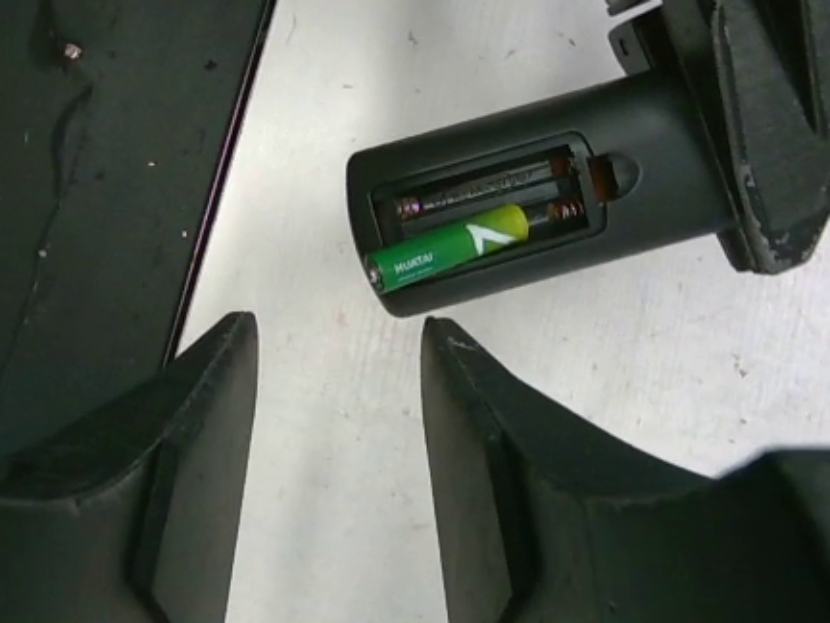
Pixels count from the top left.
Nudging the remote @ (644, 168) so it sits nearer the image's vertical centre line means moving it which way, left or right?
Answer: Left.
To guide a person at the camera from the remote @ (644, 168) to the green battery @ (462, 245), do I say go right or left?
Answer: Left.
